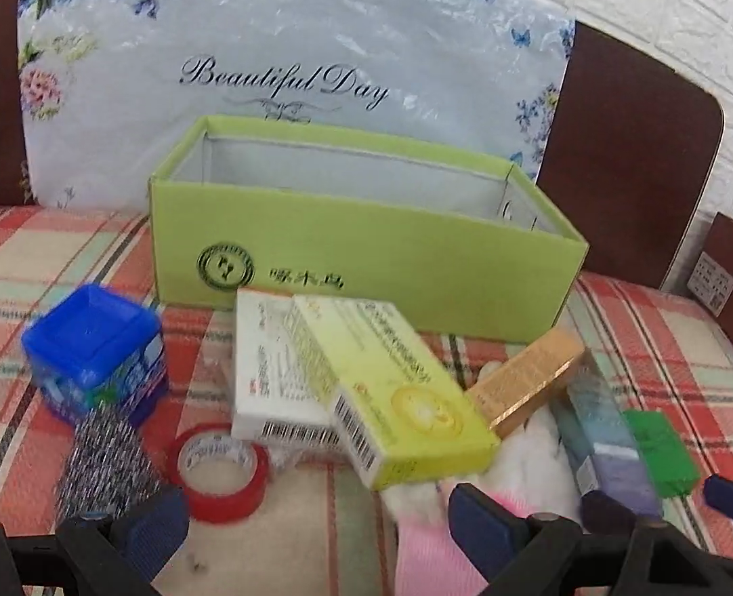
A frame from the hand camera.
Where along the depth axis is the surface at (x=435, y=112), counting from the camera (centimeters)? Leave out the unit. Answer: 41.7
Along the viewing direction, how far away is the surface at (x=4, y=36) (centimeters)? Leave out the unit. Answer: 32.4
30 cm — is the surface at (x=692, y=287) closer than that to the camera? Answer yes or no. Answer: no
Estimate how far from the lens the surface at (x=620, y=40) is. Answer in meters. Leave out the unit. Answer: 0.387
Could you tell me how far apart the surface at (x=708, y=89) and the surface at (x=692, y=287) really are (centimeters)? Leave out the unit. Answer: 24.1
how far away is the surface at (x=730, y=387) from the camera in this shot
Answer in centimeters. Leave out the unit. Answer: 38.5
